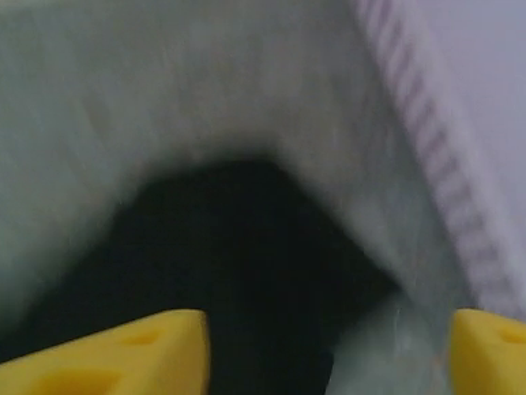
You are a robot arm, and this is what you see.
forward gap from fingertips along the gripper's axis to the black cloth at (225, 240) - 16 cm
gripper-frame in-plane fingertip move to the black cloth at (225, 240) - 5 cm to the left, 10 cm down
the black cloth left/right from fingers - 5 cm to the left
